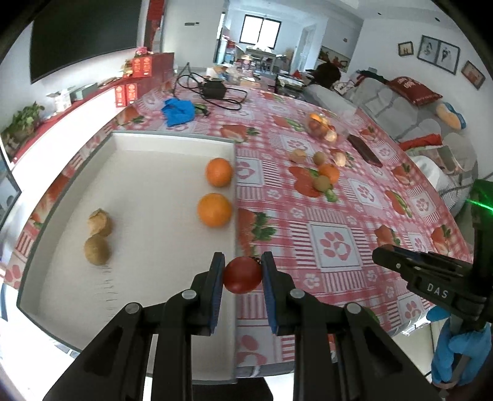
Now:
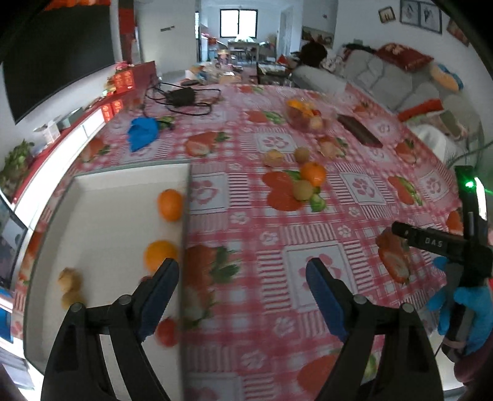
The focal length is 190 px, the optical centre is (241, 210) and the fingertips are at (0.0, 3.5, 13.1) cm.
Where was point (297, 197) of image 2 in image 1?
[317, 188]
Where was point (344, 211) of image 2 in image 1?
[351, 206]
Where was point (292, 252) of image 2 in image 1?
[314, 226]
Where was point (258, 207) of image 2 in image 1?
[287, 189]
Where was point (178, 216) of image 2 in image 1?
[229, 181]
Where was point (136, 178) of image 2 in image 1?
[181, 146]
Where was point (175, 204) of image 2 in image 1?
[227, 171]
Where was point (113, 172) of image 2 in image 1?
[157, 136]
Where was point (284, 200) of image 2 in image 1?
[307, 188]
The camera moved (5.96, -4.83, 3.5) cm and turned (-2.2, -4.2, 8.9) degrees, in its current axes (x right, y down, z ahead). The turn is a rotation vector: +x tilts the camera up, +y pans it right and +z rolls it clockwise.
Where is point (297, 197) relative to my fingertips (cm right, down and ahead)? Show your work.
Match in image 1: (317, 188)
Lens distortion: too large to triangulate
Estimated depth ≈ 23.1 cm
Right of the camera ≈ 7.0 cm
Down from the camera ≈ -1.6 cm
From the fingertips = (right, down, depth) − fingertips = (7.0, -1.6, 23.1) − (0.0, 3.5, 13.1) = (7.0, -5.1, 10.0) cm
Between the fingers? no
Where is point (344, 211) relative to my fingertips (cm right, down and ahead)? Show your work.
Match in image 1: (351, 206)
Lens distortion: too large to triangulate
Estimated depth ≈ 22.6 cm
Right of the camera ≈ 13.6 cm
Down from the camera ≈ 0.2 cm
From the fingertips = (right, down, depth) − fingertips = (13.6, 0.2, 22.6) − (0.0, 3.5, 13.1) = (13.6, -3.3, 9.5) cm
Between the fingers? no
